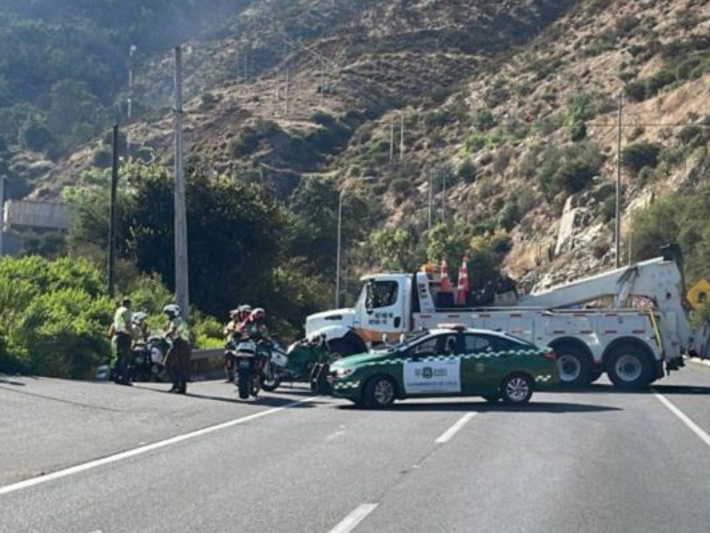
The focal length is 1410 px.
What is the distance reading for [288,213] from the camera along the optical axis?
60.3 meters

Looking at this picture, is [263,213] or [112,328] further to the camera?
[263,213]

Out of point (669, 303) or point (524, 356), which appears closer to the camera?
point (524, 356)

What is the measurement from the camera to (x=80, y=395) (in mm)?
24175

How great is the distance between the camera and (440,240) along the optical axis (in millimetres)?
75279

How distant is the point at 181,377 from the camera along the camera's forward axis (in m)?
26.2

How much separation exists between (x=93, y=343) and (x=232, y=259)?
71.5 ft

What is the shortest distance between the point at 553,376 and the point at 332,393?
3959mm

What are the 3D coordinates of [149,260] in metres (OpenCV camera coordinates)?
(-7.57, -0.22, 51.86)

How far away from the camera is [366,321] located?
3303cm

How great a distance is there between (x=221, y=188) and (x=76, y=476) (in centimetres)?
3943

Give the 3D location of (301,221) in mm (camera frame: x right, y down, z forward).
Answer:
(-2920, -2445, 77108)

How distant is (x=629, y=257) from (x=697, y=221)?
5.22 meters

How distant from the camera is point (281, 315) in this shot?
5345cm

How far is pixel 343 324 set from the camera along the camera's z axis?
3347 centimetres

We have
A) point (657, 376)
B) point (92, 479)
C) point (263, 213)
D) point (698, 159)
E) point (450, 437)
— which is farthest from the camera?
point (698, 159)

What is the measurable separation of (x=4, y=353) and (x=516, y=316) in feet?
35.9

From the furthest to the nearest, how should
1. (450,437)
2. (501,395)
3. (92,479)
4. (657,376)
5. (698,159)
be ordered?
(698,159)
(657,376)
(501,395)
(450,437)
(92,479)

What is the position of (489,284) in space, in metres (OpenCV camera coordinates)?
(3.21, 0.43, 33.65)

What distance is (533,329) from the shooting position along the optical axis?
30853mm

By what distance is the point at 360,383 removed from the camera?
24376mm

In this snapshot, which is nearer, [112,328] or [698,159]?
[112,328]

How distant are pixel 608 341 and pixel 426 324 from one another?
4.17 metres
